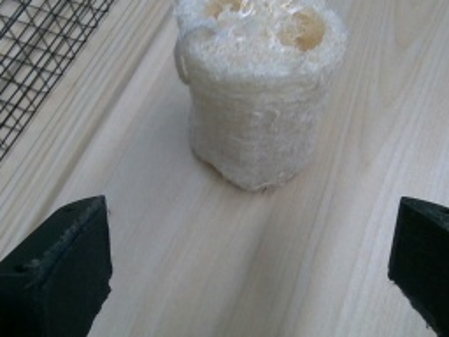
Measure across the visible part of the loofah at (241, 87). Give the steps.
Physical span: about 4.8 cm
Edges: (188, 87), (327, 87)
Span in the image = 327 - 188 = 139 px
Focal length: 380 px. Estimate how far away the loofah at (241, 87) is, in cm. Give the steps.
Depth = focal length * physical span / span in the image = 380 * 4.8 / 139 = 13.1 cm
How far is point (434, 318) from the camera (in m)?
0.082
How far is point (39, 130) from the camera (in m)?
0.207
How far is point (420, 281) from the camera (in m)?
0.086
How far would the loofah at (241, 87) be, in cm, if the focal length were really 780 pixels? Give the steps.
Depth = focal length * physical span / span in the image = 780 * 4.8 / 139 = 26.9 cm
